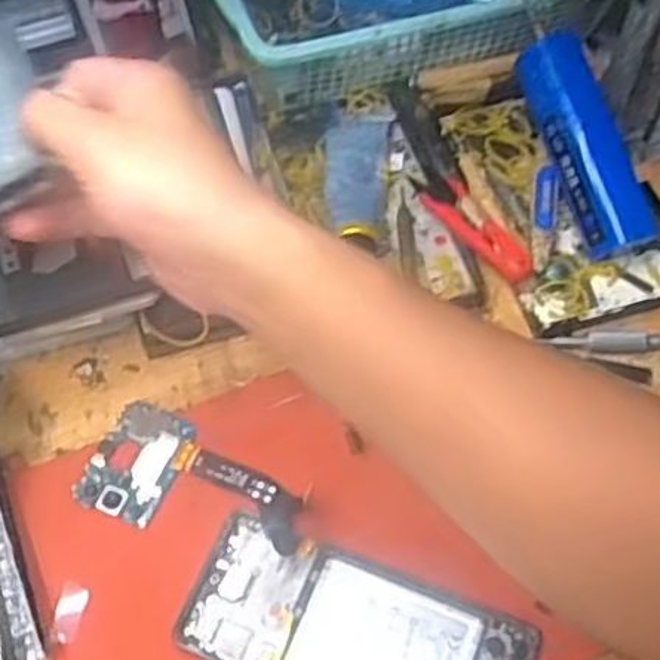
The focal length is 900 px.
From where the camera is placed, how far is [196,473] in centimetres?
46.9

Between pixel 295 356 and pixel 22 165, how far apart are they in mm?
141

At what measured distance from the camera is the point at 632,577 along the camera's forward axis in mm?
333

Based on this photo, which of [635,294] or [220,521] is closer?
[220,521]

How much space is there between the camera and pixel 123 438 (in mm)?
482

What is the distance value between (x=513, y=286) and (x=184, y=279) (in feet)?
0.756

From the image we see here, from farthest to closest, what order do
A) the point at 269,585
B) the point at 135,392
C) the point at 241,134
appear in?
the point at 241,134, the point at 135,392, the point at 269,585

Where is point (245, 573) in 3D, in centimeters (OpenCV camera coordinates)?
(-4.2, 12.1, 44.1)

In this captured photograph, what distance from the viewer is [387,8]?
0.611 meters

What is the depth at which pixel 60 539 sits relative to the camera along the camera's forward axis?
1.481 ft

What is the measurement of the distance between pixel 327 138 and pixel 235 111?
60 mm

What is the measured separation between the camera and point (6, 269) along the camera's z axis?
47.8 centimetres

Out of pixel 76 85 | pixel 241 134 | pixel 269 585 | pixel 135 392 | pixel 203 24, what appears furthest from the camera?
pixel 203 24

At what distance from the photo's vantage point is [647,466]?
1.051 feet

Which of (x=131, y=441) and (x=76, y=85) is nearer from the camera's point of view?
(x=76, y=85)

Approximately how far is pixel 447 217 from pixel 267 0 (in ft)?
0.668

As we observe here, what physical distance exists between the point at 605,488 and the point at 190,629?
211 mm

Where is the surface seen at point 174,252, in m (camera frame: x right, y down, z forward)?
(-0.062, -0.030, 0.355)

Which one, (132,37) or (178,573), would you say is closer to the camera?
(178,573)

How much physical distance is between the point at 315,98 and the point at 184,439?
24.4 cm

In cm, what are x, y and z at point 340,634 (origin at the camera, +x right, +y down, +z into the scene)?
(0.5, 14.5, 42.4)

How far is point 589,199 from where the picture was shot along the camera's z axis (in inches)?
20.61

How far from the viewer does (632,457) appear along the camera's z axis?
0.323 m
